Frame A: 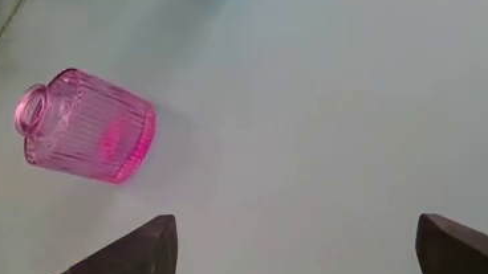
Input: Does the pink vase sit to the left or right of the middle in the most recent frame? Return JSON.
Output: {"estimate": "left"}
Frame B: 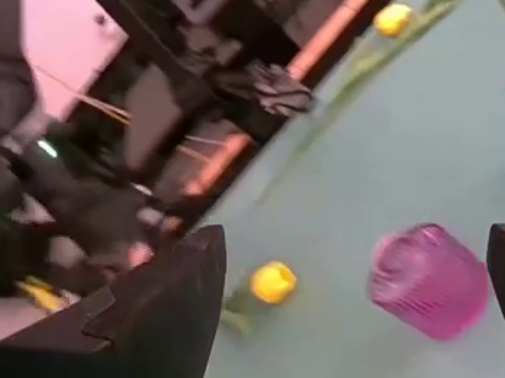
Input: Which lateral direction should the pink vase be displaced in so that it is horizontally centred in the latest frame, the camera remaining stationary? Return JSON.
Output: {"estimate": "left"}
